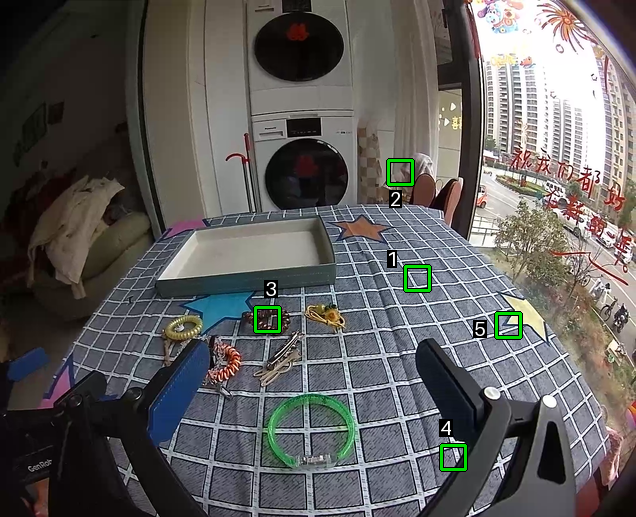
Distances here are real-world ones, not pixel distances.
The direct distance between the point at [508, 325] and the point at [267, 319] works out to 34 centimetres.
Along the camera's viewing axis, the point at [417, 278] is 37 centimetres out.
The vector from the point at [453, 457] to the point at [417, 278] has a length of 28 centimetres.
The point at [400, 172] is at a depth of 108 centimetres.
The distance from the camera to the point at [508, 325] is 26 centimetres.
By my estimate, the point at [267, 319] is 31 centimetres from the camera.
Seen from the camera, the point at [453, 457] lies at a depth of 14 centimetres.
